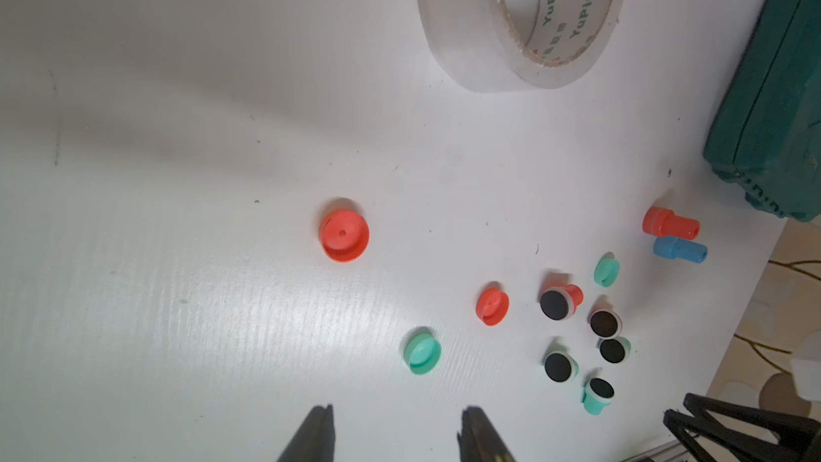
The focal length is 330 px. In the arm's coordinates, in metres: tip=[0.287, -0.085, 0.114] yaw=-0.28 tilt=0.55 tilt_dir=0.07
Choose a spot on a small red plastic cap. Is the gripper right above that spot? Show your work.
Small red plastic cap: at (345, 230)
Going straight down, the gripper lands at: (305, 286)
Offset right in the image ~ 0.022 m
Offset up in the image ~ 0.028 m
Image right, in the arm's axes = (cos(yaw), sin(yaw)) = (cos(-0.28), sin(-0.28)) = (0.961, -0.276)
Image up, in the arm's axes = (-sin(yaw), cos(yaw)) = (0.276, 0.961)
Move = offset right * image right + offset up * image up = 0.022 * (0.961, -0.276) + 0.028 * (0.276, 0.961) = (0.029, 0.021) m
Goal = tip + move = (0.287, -0.085) + (0.029, 0.021) = (0.316, -0.064) m
Distance to move = sqrt(0.029**2 + 0.021**2) = 0.036 m
Lined up (within 0.02 m)? 0.036 >= 0.02, so no
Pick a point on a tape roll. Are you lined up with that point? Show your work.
Tape roll: at (496, 56)
Going straight down, the gripper lands at: (305, 286)
Offset right in the image ~ 0.081 m
Offset up in the image ~ 0.105 m
Image right, in the arm's axes = (cos(yaw), sin(yaw)) = (cos(-0.28), sin(-0.28)) = (0.961, -0.276)
Image up, in the arm's axes = (-sin(yaw), cos(yaw)) = (0.276, 0.961)
Move = offset right * image right + offset up * image up = 0.081 * (0.961, -0.276) + 0.105 * (0.276, 0.961) = (0.107, 0.079) m
Goal = tip + move = (0.287, -0.085) + (0.107, 0.079) = (0.394, -0.006) m
Distance to move = sqrt(0.107**2 + 0.079**2) = 0.133 m
Lined up (within 0.02 m)? 0.133 >= 0.02, so no
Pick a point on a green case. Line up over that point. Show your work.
Green case: at (783, 73)
Going straight down, the gripper lands at: (305, 286)
Offset right in the image ~ 0.425 m
Offset up in the image ~ 0.121 m
Image right, in the arm's axes = (cos(yaw), sin(yaw)) = (cos(-0.28), sin(-0.28)) = (0.961, -0.276)
Image up, in the arm's axes = (-sin(yaw), cos(yaw)) = (0.276, 0.961)
Move = offset right * image right + offset up * image up = 0.425 * (0.961, -0.276) + 0.121 * (0.276, 0.961) = (0.442, -0.001) m
Goal = tip + move = (0.287, -0.085) + (0.442, -0.001) = (0.729, -0.086) m
Distance to move = sqrt(0.442**2 + (-0.001)**2) = 0.442 m
Lined up before moving (within 0.02 m)? 0.442 >= 0.02, so no
